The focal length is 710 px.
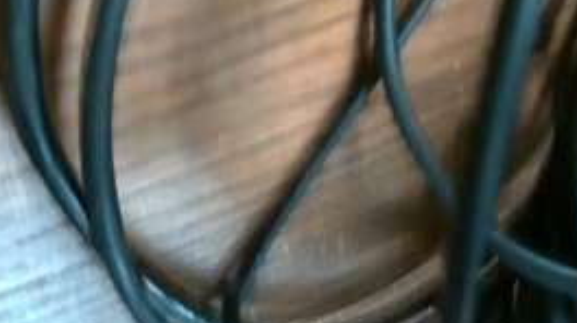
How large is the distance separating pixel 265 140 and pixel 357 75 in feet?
0.07

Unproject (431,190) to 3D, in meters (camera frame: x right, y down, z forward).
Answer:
(0.029, 0.006, 0.152)

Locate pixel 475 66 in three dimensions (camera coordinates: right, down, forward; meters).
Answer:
(0.035, -0.018, 0.143)

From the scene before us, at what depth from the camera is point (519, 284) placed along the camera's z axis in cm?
17.5

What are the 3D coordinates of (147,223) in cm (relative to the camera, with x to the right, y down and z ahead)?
(-2.3, 1.0, 11.3)

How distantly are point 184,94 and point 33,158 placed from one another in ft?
0.08

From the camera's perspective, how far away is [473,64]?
14.2 cm

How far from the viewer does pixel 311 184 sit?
0.430 feet

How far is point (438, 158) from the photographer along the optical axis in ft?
0.49

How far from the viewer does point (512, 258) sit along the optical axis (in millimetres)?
167

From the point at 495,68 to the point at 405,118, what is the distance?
0.078 feet

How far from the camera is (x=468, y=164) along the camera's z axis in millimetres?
155

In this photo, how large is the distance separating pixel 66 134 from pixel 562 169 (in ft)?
0.37

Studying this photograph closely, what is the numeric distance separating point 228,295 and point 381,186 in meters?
0.04

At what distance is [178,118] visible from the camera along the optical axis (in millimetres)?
108

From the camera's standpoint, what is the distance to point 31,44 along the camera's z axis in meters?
0.09

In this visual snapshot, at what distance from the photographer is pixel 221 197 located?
120mm
